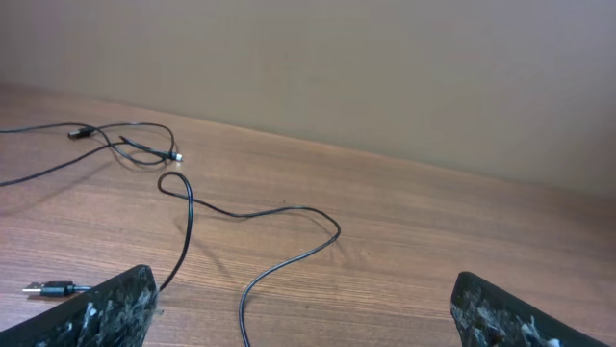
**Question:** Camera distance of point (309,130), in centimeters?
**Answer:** 63 cm.

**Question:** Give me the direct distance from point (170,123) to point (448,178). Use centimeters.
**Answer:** 54 cm.

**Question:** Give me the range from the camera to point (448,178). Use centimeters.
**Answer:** 62 cm.

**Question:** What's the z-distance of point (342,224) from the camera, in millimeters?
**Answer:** 418 mm.

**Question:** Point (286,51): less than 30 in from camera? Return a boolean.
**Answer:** True

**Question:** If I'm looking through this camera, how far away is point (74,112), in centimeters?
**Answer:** 52 cm.

